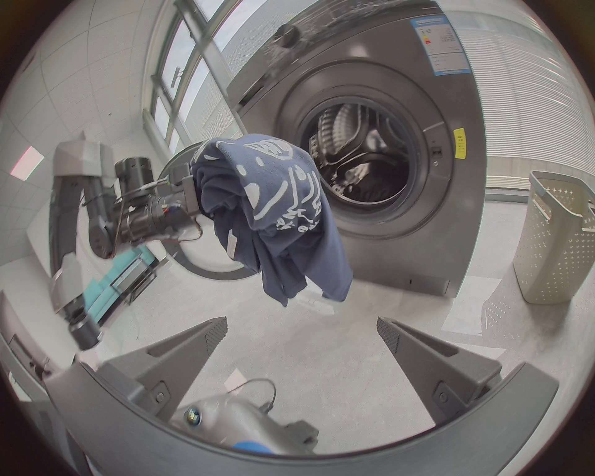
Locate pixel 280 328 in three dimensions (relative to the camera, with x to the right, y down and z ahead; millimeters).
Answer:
(-69, 366, 595)

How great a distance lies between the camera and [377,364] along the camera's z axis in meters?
0.36

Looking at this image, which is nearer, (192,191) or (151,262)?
(192,191)

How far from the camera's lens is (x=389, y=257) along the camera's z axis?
45.2 centimetres

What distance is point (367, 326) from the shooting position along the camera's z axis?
0.47 m

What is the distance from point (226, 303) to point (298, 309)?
0.48m

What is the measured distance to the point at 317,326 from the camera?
1.792ft

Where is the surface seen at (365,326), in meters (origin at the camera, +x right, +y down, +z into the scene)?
(0.222, 0.295, 0.470)

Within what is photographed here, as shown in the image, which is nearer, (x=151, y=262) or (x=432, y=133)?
(x=432, y=133)

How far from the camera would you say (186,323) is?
83.9 cm

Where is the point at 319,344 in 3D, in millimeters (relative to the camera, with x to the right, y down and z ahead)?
(73, 362, 485)

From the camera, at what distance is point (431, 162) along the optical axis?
23.5 centimetres

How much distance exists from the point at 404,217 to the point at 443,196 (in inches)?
4.29

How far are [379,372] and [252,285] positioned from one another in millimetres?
752

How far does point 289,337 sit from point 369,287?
360 millimetres

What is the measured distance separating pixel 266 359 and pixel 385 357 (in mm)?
406

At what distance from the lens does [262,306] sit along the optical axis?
0.73 metres

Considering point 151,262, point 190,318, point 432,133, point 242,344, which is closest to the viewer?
point 432,133

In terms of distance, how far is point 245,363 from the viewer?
51.1 centimetres

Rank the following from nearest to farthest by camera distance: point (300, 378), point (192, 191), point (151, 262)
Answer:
point (192, 191) → point (300, 378) → point (151, 262)

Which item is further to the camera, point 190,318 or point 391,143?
point 190,318

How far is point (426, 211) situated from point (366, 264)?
0.943 feet

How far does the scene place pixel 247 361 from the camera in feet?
1.69
